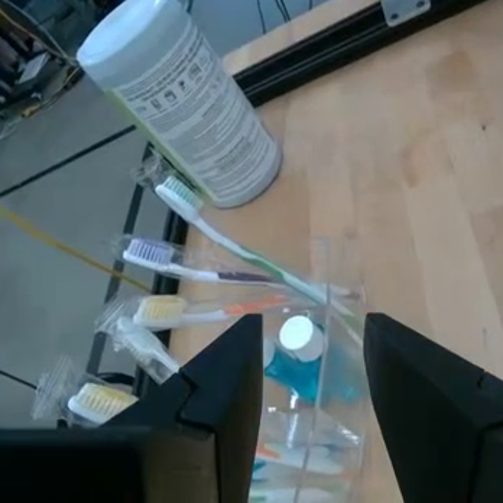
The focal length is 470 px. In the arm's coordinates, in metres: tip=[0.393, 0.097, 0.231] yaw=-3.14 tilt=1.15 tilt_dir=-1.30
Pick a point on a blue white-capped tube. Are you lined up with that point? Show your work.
Blue white-capped tube: at (295, 341)
Going straight down, the gripper lands: below the image
Offset right in the image: about -0.071 m
Offset up in the image: about 0.083 m
Image right, in the arm's axes = (cos(yaw), sin(yaw)) = (cos(-3.14), sin(-3.14)) = (-1.000, -0.002)
Image up, in the arm's axes = (-sin(yaw), cos(yaw)) = (0.002, -1.000)
Move = offset right * image right + offset up * image up = -0.071 * (-1.000, -0.002) + 0.083 * (0.002, -1.000) = (0.071, -0.083) m
Goal = tip + move = (0.393, 0.097) + (0.071, -0.083) = (0.464, 0.014) m
Length of the move = sqrt(0.071^2 + (-0.083)^2) = 0.109 m
Lined up (within 0.02 m)? 0.109 >= 0.02, so no
